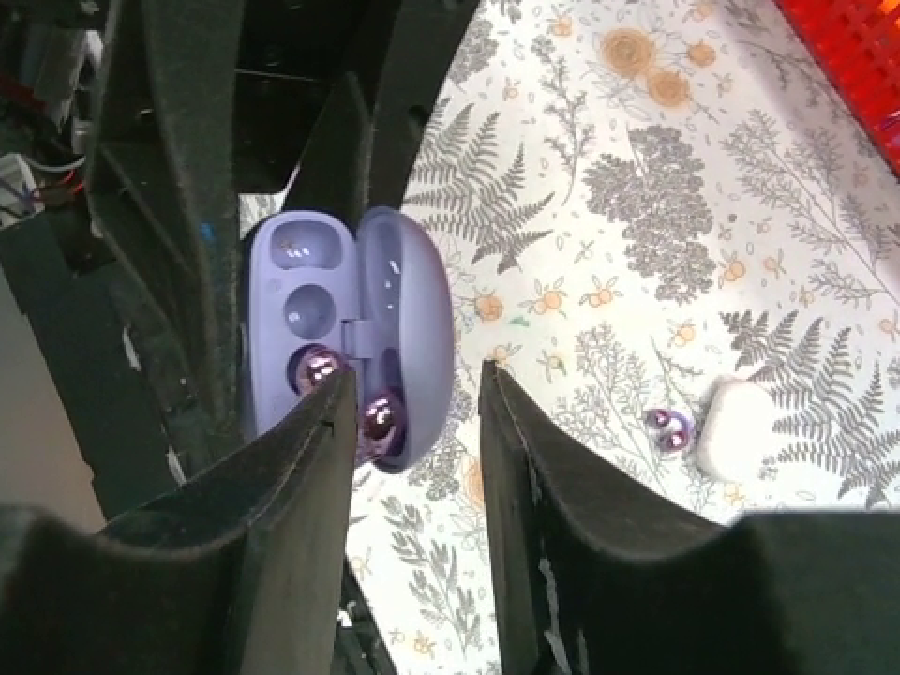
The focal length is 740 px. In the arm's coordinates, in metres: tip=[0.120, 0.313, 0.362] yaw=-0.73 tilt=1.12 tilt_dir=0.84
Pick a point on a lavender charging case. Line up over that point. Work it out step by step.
Lavender charging case: pixel (368, 299)
Where the gripper would land: (418, 392)
Offset right in the image ≈ -0.012 m
Offset up in the image ≈ 0.023 m
Image right, in the arm's axes = (cos(yaw), sin(yaw)) = (cos(-0.73), sin(-0.73)) = (0.745, -0.667)
Image up, in the arm's axes = (-sin(yaw), cos(yaw)) = (0.667, 0.745)
Move = offset right * image right + offset up * image up = -0.012 * (0.745, -0.667) + 0.023 * (0.667, 0.745) = (0.006, 0.025) m
New position = tip + move = (0.120, 0.313) + (0.006, 0.025) = (0.126, 0.338) m
Length of the move = sqrt(0.006^2 + 0.025^2) = 0.026 m
Lined up to begin with (within 0.02 m)? 0.026 >= 0.02, so no
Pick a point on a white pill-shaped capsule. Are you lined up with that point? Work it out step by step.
White pill-shaped capsule: pixel (737, 430)
Where the gripper would land: (418, 392)
Offset right in the image ≈ 0.197 m
Offset up in the image ≈ 0.010 m (as if seen from straight overhead; perspective puts the point's pixel below the landing spot)
Image right, in the arm's axes = (cos(yaw), sin(yaw)) = (cos(-0.73), sin(-0.73)) = (0.745, -0.667)
Image up, in the arm's axes = (-sin(yaw), cos(yaw)) = (0.667, 0.745)
Move = offset right * image right + offset up * image up = 0.197 * (0.745, -0.667) + 0.010 * (0.667, 0.745) = (0.153, -0.124) m
New position = tip + move = (0.120, 0.313) + (0.153, -0.124) = (0.273, 0.189) m
Length of the move = sqrt(0.153^2 + (-0.124)^2) = 0.197 m
Lined up (within 0.02 m)? 0.197 >= 0.02, so no
